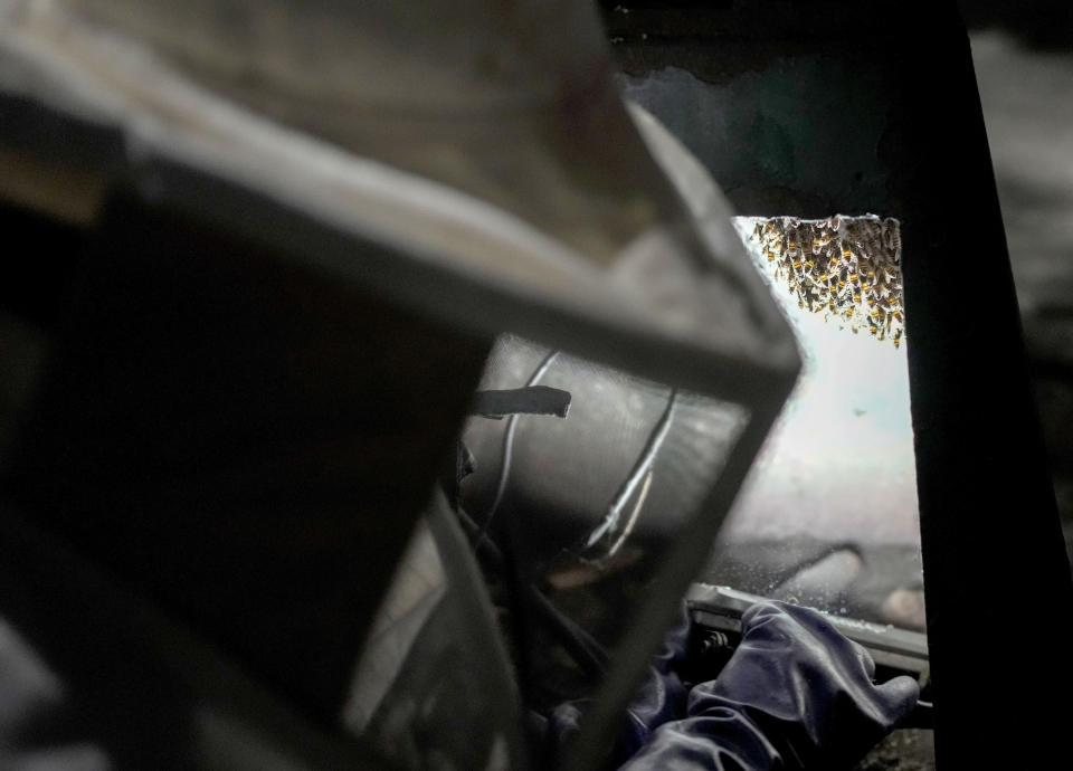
> Figure out the length of the swarm of bee. Report lengths in cm.
17.0 centimeters
